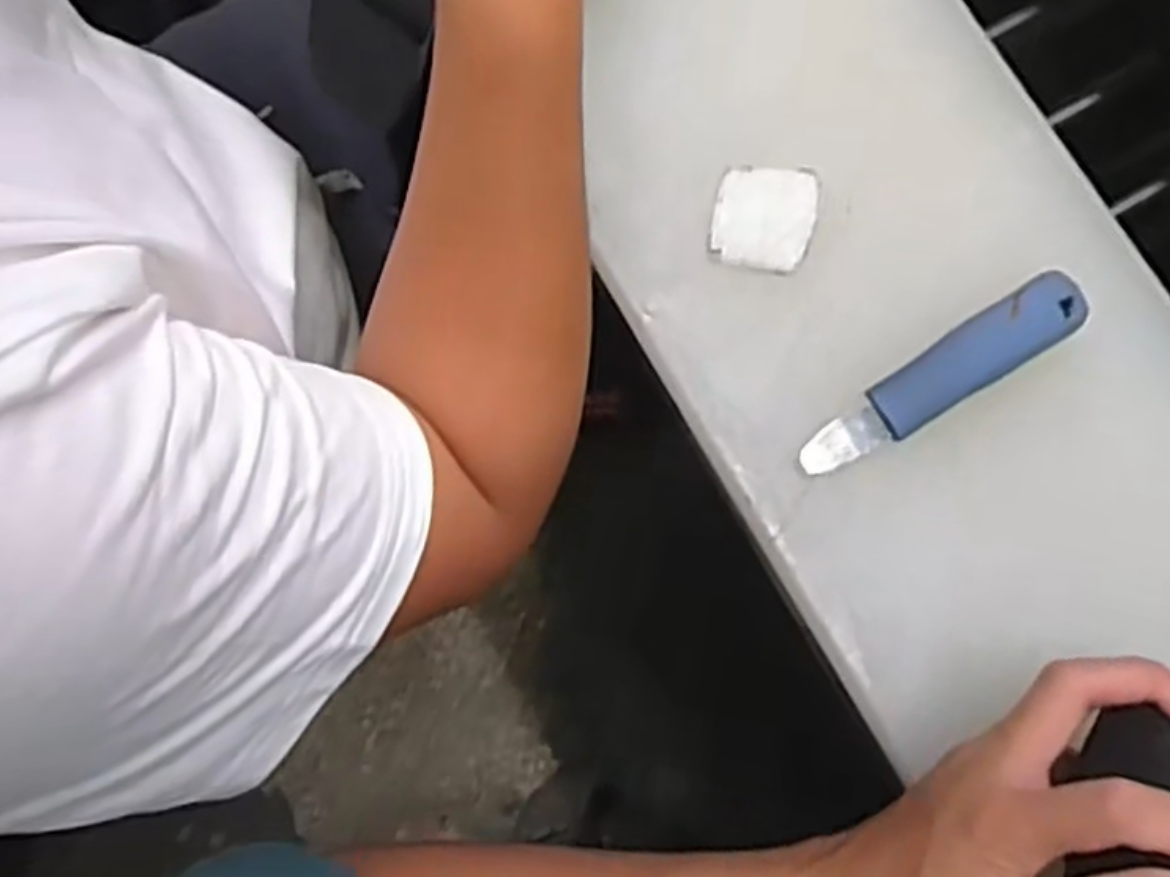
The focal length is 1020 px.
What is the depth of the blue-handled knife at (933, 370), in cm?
49.1
